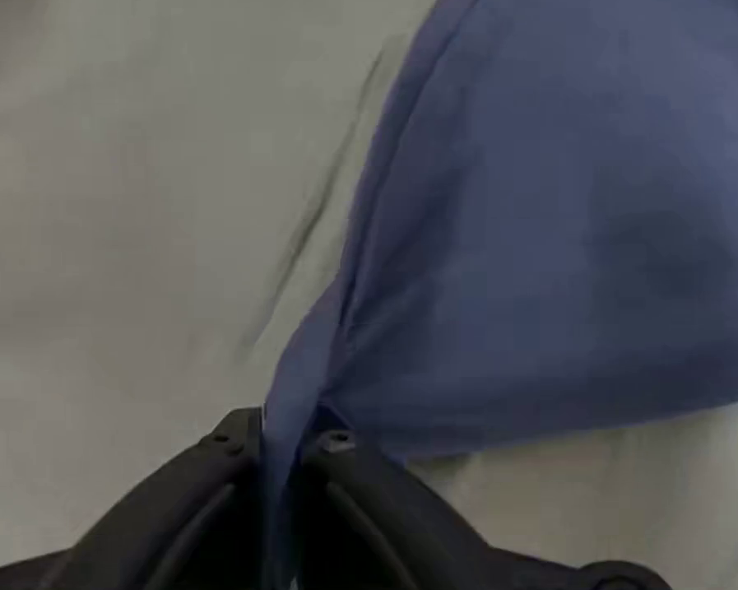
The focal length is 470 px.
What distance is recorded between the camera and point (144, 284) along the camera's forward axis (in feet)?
0.457

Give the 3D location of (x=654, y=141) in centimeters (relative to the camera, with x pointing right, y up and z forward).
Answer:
(13.6, 6.4, 18.7)

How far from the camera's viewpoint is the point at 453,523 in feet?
0.236

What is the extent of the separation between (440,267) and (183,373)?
88mm

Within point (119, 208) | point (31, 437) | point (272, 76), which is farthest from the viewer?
point (272, 76)

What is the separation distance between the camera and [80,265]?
0.139 metres

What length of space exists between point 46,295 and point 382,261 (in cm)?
11.5

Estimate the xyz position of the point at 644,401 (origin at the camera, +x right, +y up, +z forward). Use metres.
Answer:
(0.106, -0.043, 0.160)

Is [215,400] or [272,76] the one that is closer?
[215,400]

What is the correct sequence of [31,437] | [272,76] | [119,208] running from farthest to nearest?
[272,76] → [119,208] → [31,437]

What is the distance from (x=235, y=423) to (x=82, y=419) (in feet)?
0.201

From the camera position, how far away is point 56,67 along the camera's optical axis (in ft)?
0.554

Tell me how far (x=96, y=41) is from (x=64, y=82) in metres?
0.030

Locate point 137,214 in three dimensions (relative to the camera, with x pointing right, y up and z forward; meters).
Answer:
(-0.080, 0.027, 0.147)

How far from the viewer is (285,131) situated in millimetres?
164

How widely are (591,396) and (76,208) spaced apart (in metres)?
0.199

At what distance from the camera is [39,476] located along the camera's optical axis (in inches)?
4.53

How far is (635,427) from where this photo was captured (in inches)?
6.30

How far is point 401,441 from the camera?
0.142m

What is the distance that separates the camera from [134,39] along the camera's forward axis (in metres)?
0.177

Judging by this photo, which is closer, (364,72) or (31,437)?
(31,437)

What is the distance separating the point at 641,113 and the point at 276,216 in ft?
0.581

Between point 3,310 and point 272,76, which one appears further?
point 272,76
